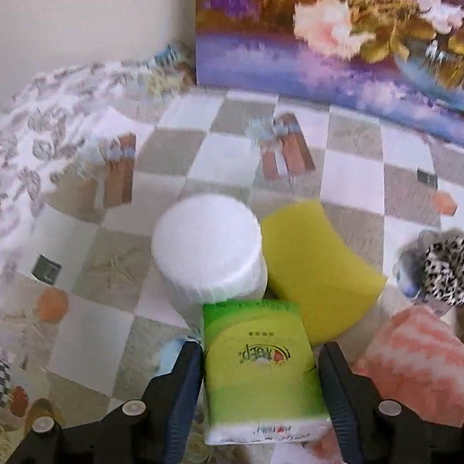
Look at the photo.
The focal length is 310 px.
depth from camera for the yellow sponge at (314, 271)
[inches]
approximately 8.2 in

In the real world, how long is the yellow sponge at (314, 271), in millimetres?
approximately 98 mm

